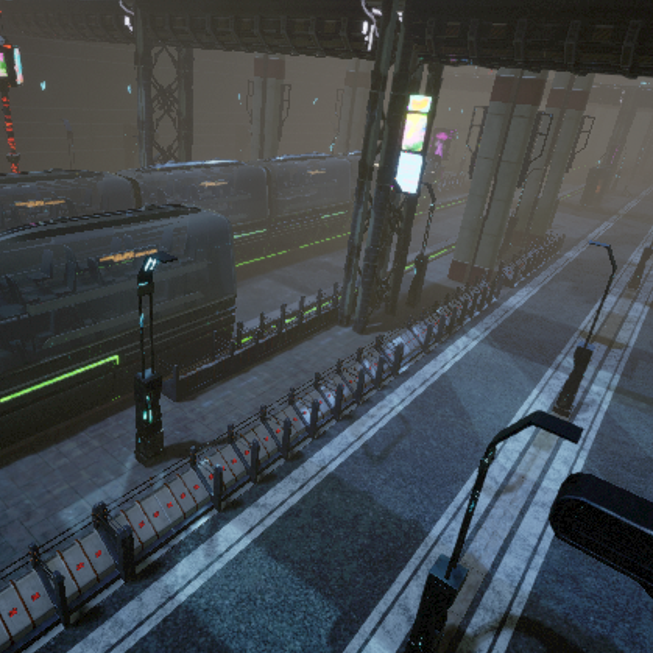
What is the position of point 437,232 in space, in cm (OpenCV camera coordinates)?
(898, -778, 4164)

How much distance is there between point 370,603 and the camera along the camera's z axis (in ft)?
32.8

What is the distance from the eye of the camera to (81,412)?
45.4ft

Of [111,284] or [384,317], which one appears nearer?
[111,284]

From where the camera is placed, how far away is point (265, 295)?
25.8 meters

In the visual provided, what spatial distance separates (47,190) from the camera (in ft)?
112

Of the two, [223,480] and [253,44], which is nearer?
[223,480]

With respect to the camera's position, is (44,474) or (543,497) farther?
(543,497)

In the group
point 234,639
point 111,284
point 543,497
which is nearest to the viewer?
point 234,639

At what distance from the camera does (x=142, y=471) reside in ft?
40.1

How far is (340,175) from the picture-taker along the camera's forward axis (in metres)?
33.3

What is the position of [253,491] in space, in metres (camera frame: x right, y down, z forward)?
(-1.82, 4.01, 12.15)

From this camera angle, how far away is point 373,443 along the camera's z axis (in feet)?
47.3

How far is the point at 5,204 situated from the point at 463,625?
34.7 m

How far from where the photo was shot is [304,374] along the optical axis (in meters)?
17.2

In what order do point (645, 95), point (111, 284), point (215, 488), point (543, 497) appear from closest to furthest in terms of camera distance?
point (215, 488) < point (543, 497) < point (111, 284) < point (645, 95)

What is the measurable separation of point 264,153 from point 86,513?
1073 inches

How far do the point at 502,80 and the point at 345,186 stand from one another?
1234cm

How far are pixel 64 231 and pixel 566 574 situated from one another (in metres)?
14.3

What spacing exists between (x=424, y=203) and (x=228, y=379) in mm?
33130

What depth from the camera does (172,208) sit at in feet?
49.3

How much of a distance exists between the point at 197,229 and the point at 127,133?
25.2m

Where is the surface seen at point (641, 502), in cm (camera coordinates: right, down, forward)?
(373, 209, 626)
